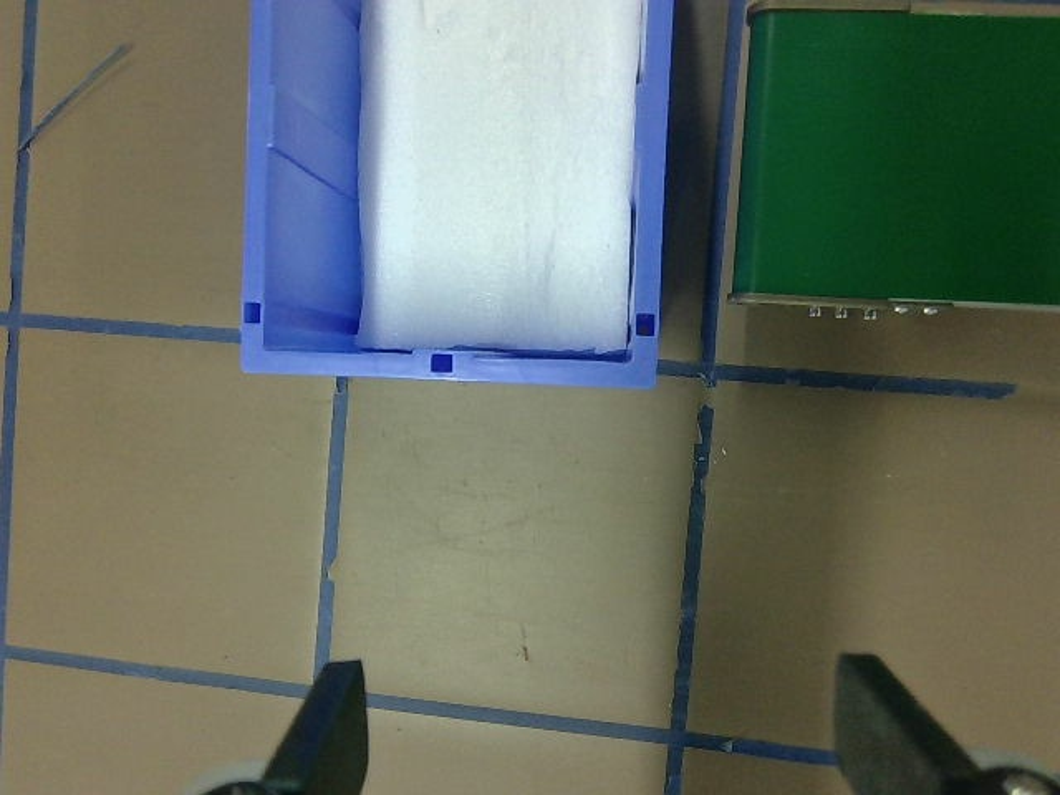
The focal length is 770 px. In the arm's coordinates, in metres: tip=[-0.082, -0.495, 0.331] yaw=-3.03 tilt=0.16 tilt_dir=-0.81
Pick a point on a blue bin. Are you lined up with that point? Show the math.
Blue bin: pixel (303, 214)
Going straight down, the gripper lands at: (609, 494)
Gap right in the picture ≈ -0.157 m
Gap up in the picture ≈ 0.163 m
Picture right, in the arm's axes = (cos(yaw), sin(yaw)) = (cos(-3.03), sin(-3.03)) = (-0.994, -0.111)
Picture up, in the arm's axes = (-sin(yaw), cos(yaw)) = (0.111, -0.994)
Move = gap right × picture right + gap up × picture up = -0.157 × (-0.994, -0.111) + 0.163 × (0.111, -0.994) = (0.174, -0.145) m
Target = tip + move = (-0.082, -0.495) + (0.174, -0.145) = (0.092, -0.640) m
Length of the move = √(0.174² + (-0.145)²) = 0.226 m
Lined up (within 0.02 m)? 0.226 ≥ 0.02, so no
